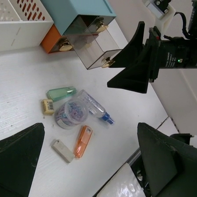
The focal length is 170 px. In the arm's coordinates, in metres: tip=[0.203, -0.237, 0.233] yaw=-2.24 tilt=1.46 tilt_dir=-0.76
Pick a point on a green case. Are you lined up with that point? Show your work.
Green case: pixel (61, 93)
Where the gripper would land if it went straight down: (12, 168)
Error right in the image ≈ 0.066 m
Error up in the image ≈ 0.183 m
Image right, in the arm's axes = (cos(yaw), sin(yaw)) = (cos(-2.24), sin(-2.24)) = (-0.620, -0.784)
Image up, in the arm's axes = (-sin(yaw), cos(yaw)) = (0.784, -0.620)
Move = error right · image right + error up · image up = 0.066 · (-0.620, -0.784) + 0.183 · (0.784, -0.620) = (0.103, -0.165) m
New position = tip + move = (0.203, -0.237) + (0.103, -0.165) = (0.306, -0.402) m
Length of the move = √(0.103² + (-0.165)²) = 0.195 m
Lined up (within 0.02 m)? 0.195 ≥ 0.02, so no
